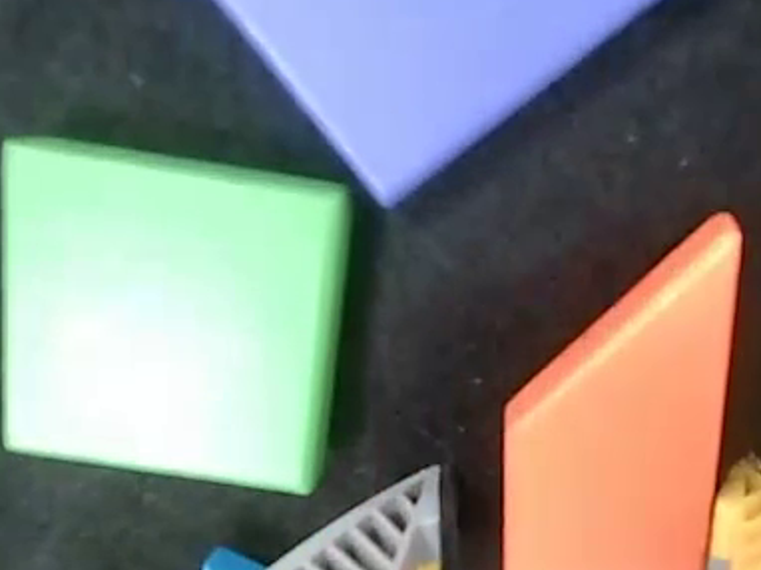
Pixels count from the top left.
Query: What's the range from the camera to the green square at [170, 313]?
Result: 3.8 in
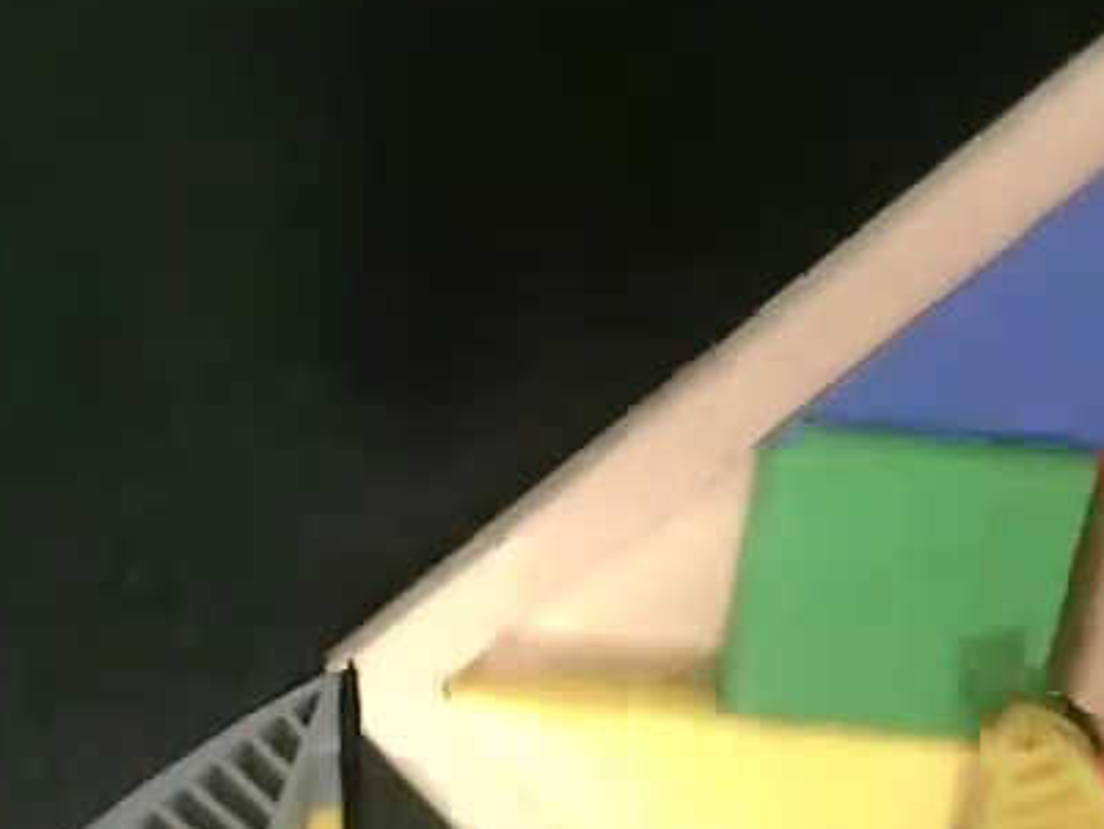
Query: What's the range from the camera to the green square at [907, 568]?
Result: 5.4 in
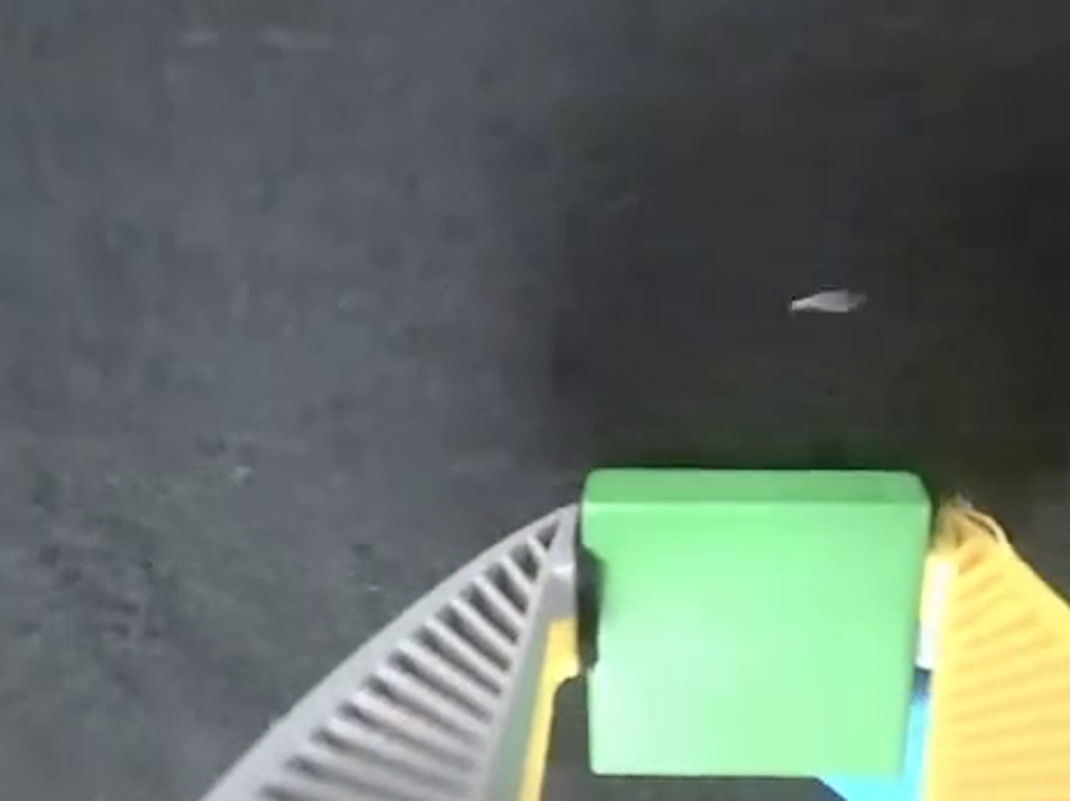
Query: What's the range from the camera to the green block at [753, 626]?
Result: 4.5 in
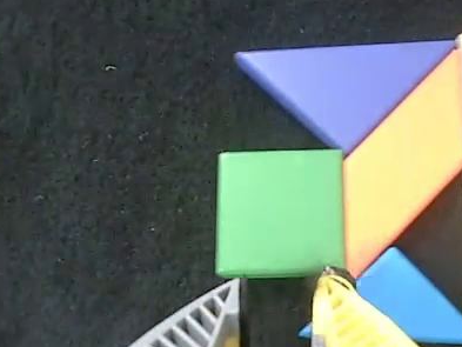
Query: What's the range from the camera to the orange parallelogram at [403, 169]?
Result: 5.8 in
